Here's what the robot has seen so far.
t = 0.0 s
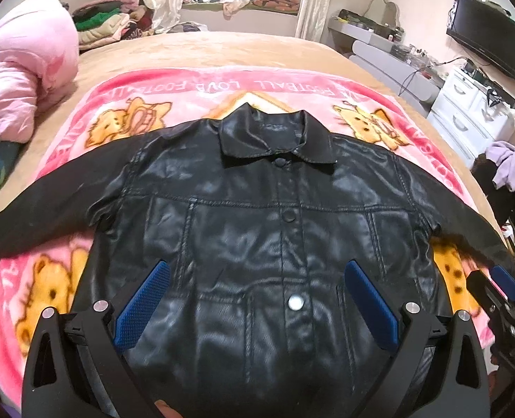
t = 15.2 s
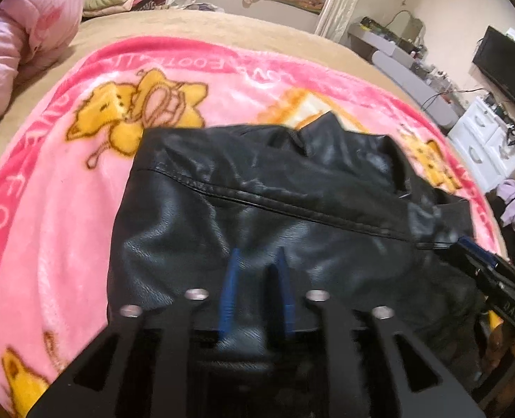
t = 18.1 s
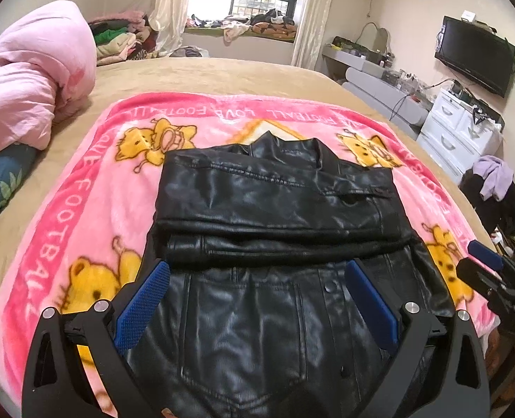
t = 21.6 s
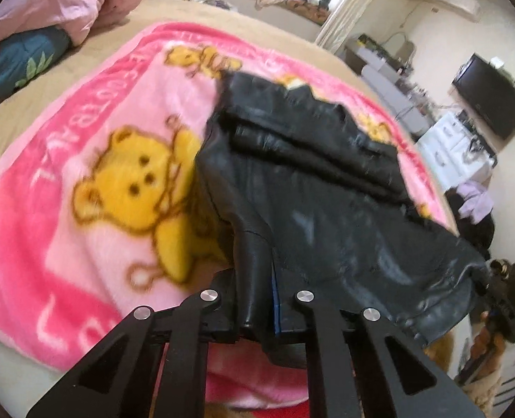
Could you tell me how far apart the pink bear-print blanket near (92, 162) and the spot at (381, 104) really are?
1364 millimeters

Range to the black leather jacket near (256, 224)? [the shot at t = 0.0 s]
255 millimeters

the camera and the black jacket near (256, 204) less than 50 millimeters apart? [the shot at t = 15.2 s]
no

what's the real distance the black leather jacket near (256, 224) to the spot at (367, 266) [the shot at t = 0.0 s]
147 millimeters

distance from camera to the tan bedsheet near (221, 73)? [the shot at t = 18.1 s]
954 millimeters

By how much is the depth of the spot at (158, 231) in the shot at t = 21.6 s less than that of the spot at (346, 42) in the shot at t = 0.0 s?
1685 millimeters

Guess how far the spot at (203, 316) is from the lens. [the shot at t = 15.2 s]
68 millimeters

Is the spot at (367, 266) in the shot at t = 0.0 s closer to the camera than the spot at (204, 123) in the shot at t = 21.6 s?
yes

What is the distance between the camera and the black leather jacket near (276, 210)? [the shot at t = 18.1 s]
295 millimeters

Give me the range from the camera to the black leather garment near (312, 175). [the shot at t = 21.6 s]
304 millimeters

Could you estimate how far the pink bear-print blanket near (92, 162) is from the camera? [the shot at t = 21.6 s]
177 millimeters

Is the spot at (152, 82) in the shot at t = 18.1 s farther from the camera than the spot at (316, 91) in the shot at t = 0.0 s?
yes

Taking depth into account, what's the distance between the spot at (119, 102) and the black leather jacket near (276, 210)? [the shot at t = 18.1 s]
623 millimeters

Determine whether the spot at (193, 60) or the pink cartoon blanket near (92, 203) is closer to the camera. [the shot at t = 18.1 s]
the pink cartoon blanket near (92, 203)

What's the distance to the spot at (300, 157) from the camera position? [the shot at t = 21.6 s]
293 millimeters

